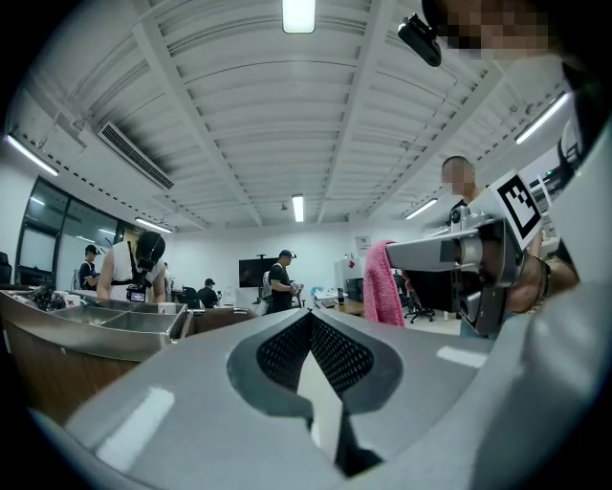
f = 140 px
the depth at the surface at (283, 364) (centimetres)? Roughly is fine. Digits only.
7

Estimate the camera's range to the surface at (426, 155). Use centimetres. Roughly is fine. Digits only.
197

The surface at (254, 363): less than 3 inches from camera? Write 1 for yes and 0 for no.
1

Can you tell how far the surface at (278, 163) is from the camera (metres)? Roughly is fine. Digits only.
2.18

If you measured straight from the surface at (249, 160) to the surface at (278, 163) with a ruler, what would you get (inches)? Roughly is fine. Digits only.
19

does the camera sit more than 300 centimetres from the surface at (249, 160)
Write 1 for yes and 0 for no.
0

